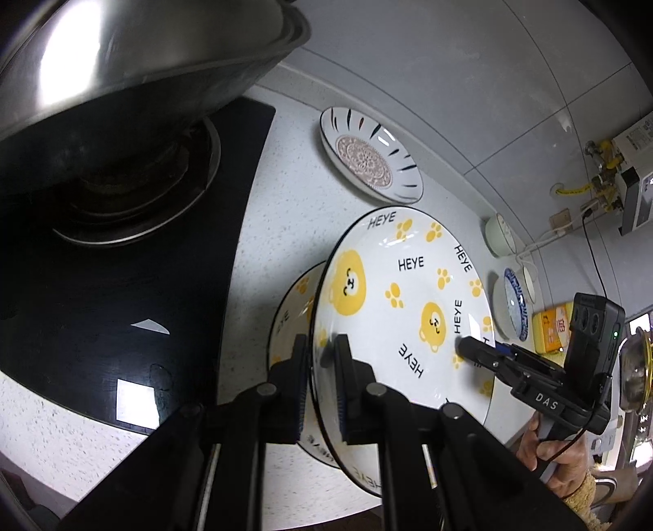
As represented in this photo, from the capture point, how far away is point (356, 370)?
95 mm

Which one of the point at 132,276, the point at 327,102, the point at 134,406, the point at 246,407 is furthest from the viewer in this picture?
the point at 327,102

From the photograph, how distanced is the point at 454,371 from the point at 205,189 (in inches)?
10.87

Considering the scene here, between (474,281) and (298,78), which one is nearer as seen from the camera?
(474,281)

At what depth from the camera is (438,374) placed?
0.18m

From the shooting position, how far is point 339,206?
0.953 ft

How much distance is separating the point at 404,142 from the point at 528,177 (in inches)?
13.87

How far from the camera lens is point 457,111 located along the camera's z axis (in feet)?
1.09

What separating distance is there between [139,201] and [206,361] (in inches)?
5.66

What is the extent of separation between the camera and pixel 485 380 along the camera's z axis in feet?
0.58

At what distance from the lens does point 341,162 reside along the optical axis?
0.29 metres

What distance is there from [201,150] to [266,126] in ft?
0.34

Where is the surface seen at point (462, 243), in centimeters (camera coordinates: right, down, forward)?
(27.8, -6.2, 44.3)

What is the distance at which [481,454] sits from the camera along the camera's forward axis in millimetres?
48

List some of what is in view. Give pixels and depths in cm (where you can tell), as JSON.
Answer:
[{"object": "blue patterned plate", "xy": [514, 302], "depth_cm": 46.1}, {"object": "black stove", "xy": [122, 244], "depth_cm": 15.4}, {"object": "steel wok", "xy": [122, 61]}, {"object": "matching bear plate", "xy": [289, 302]}, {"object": "white plate", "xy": [408, 310], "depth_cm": 18.4}, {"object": "small bowl", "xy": [500, 241], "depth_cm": 48.2}]

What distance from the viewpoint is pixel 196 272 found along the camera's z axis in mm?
186

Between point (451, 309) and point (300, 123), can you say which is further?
point (300, 123)

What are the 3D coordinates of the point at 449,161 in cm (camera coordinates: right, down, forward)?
(26.6, -23.6, 44.1)
